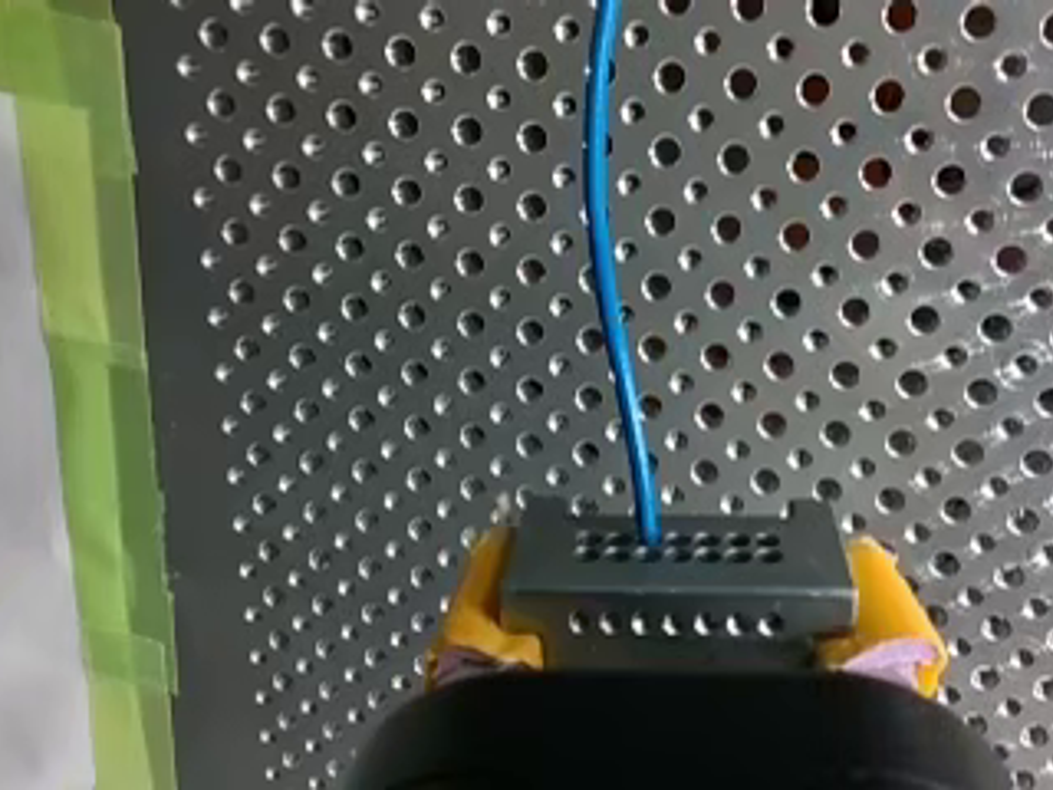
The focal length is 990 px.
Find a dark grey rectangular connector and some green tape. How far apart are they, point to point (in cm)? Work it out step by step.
Dark grey rectangular connector: pixel (722, 600), depth ≈ 11.1 cm
Green tape: pixel (47, 41), depth ≈ 31.0 cm
Difference in the image plane ≈ 24.4 cm
Depth difference = 31.0 − 11.1 = 19.9 cm
Total distance = √(difference in the image plane² + depth difference²) = √(24.4² + 19.9²) = 31.5 cm
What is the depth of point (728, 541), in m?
0.12
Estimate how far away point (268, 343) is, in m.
0.34
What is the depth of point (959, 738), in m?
0.08
